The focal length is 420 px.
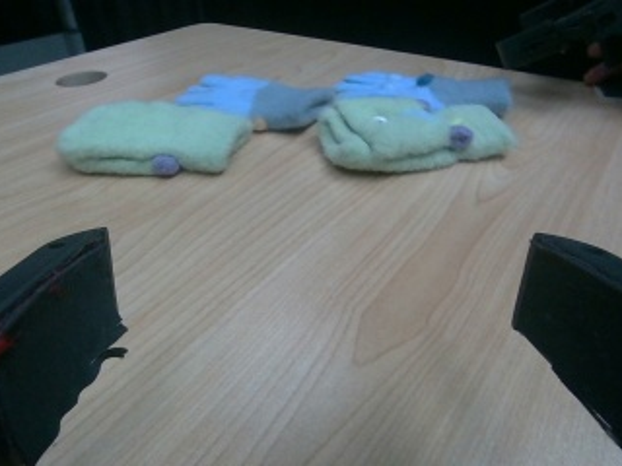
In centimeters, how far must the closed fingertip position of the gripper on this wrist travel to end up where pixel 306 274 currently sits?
7.4

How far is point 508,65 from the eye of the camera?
34.4 cm

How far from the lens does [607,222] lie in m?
0.223

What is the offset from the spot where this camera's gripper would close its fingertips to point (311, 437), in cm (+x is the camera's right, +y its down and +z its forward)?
(0.0, 5.5, 1.6)

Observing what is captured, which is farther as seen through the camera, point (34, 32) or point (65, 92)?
point (34, 32)

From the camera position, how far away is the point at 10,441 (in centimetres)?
5.7

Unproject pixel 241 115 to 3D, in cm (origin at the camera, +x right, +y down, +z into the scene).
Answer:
(-4.8, -8.0, 28.6)

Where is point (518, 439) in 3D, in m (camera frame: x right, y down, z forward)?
(0.062, 0.063, 0.132)

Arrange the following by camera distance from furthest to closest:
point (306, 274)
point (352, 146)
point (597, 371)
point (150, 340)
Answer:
point (352, 146), point (306, 274), point (150, 340), point (597, 371)

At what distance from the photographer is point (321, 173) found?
0.258 m

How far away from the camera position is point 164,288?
0.177m

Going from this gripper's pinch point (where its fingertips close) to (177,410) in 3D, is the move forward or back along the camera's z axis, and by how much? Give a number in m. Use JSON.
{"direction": "forward", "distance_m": 0.020}

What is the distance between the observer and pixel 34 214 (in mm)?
219

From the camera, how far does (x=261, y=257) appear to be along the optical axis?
19.6 cm

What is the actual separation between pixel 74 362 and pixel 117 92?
365mm

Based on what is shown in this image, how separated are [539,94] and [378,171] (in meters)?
0.204

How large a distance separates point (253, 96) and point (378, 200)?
15.4 centimetres

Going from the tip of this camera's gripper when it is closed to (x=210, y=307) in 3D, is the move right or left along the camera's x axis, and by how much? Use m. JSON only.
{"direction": "left", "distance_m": 0.041}

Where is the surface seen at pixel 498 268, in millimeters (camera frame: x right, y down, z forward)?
(82, 16, 193)

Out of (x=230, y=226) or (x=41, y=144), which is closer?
(x=230, y=226)

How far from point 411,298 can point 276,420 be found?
7.6 centimetres

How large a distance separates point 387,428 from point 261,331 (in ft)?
0.185

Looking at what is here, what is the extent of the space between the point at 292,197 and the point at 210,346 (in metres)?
0.107

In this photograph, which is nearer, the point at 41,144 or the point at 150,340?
the point at 150,340

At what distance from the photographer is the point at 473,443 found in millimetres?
130

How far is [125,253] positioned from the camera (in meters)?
0.195

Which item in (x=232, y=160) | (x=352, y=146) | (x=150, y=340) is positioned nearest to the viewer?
(x=150, y=340)
